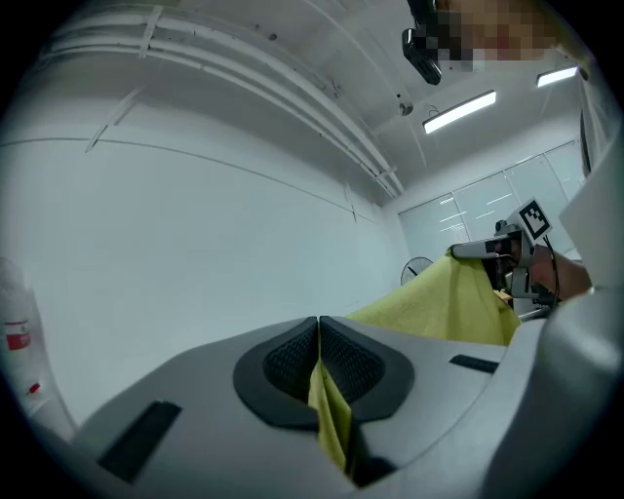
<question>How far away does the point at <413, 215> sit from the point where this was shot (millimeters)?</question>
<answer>Close to 2383 millimeters.</answer>
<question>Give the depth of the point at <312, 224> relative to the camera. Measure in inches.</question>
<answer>Roughly 48.8 inches.</answer>
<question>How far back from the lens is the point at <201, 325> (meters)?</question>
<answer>Roughly 0.527 meters from the viewpoint.</answer>
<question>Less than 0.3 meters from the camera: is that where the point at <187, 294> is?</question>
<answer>No</answer>
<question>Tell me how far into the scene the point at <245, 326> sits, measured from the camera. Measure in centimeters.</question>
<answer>Somewhere near 65.9 centimeters.</answer>
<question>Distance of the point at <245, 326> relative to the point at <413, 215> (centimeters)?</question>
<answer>Close to 296.7 centimeters.</answer>
